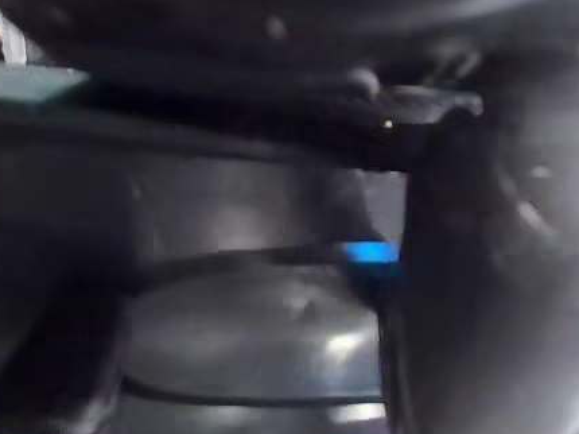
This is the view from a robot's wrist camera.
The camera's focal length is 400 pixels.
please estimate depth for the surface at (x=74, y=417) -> approx. 7.6 centimetres
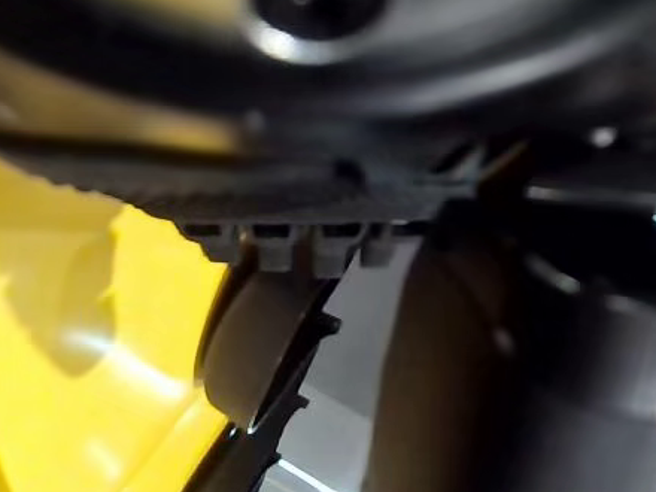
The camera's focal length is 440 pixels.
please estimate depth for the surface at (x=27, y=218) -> approx. 8.7 centimetres
